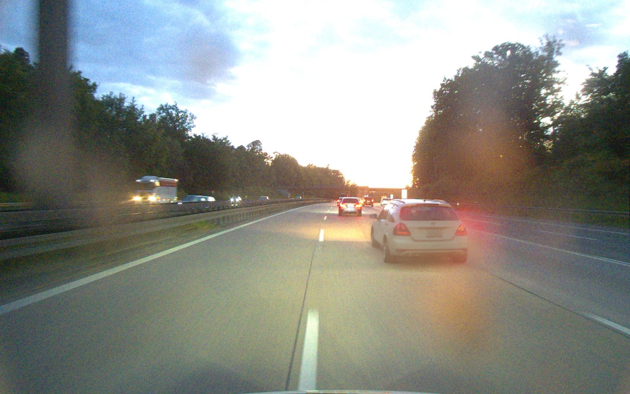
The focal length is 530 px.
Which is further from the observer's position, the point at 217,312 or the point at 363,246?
the point at 363,246

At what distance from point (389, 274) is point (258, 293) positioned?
317 cm

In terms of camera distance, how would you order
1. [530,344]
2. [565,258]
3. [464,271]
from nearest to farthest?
[530,344] → [464,271] → [565,258]

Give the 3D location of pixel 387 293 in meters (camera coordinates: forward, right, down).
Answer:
(8.38, 1.07, 1.50)

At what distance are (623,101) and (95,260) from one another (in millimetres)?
61029

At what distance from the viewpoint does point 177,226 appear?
1791cm

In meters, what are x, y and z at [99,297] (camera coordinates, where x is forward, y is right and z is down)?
(7.82, -3.25, 1.46)

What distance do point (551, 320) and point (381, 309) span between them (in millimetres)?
2122

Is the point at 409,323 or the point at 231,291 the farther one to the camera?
the point at 231,291

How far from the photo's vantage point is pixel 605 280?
9.92 metres

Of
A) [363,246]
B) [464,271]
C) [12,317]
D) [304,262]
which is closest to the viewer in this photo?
[12,317]

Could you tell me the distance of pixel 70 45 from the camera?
12090 mm

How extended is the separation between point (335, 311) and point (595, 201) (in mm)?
42445

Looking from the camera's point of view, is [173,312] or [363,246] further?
[363,246]

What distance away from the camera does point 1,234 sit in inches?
361

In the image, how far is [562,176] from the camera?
52721 millimetres

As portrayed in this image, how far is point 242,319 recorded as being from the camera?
6515mm

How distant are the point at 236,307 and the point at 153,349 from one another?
2.01 metres

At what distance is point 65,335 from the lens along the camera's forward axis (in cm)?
575

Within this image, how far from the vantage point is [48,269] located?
33.3ft

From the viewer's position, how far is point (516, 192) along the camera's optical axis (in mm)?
64876

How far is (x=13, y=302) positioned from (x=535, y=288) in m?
8.06

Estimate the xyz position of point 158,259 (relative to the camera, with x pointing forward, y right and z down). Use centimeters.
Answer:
(1250, -381, 147)
